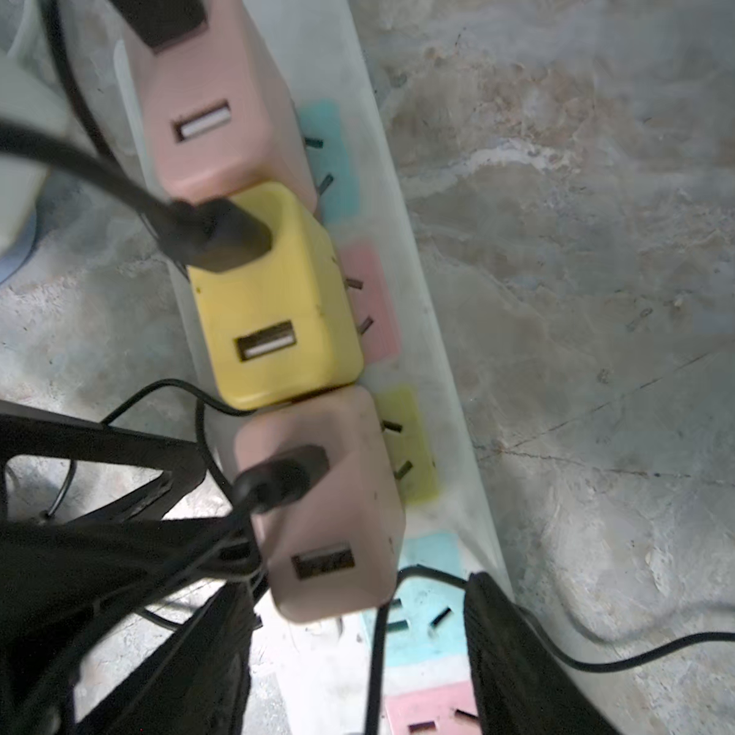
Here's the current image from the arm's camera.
Q: Forward gap along the gripper's axis between gripper tips and the yellow adapter at 272,307? I need it in cm. Answer in JSON.
A: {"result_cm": 1.5}
Q: Euclidean distance, fingertips → the pink adapter at 329,539? I need it in cm. Answer in JSON.
A: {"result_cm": 2.2}
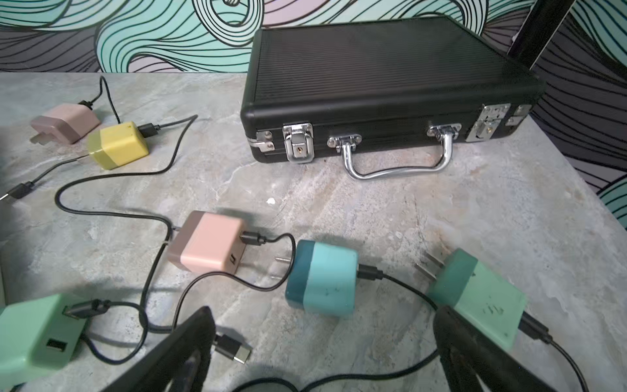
Q: Forward gap along the gripper's axis between gripper tips and the black case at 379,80? I need it in cm. Answer in JSON.
A: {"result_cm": 18.5}
Q: Euclidean distance, fingertips → the light-green charger at 467,287? I need it in cm. Answer in JSON.
A: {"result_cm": 10.4}
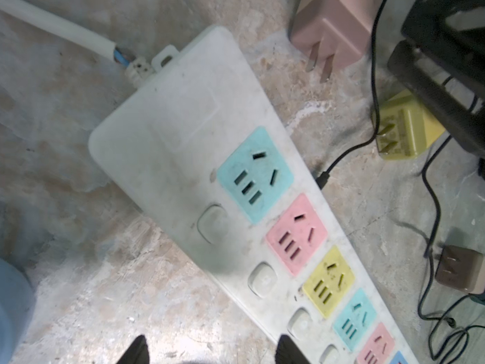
Q: Forward gap along the gripper's axis between gripper tips and the white power strip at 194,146? I need it in cm. Answer in JSON.
A: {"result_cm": 4.3}
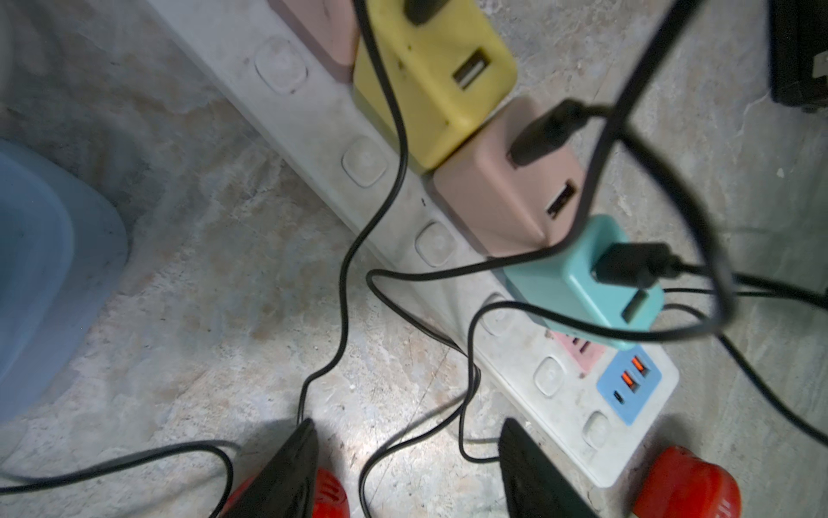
Q: Forward gap along the gripper's axis between gripper tips and the white power strip? I need it in cm. Answer in JSON.
A: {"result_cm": 6.3}
